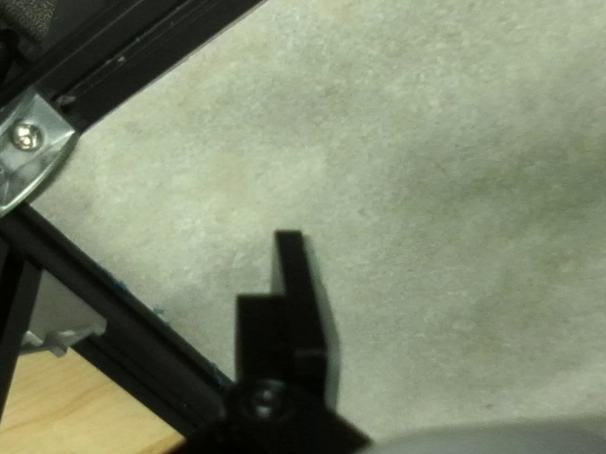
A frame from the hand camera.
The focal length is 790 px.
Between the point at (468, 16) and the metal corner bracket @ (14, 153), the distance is 131 millimeters.
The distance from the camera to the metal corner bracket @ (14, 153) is 218 millimeters.
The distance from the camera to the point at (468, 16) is 219 millimeters.
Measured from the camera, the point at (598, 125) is 245 millimeters away.
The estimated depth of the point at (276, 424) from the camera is 102 millimeters.
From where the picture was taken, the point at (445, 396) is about 313 millimeters away.
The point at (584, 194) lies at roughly 260 millimeters from the camera.
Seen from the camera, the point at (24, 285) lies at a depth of 217 millimeters.
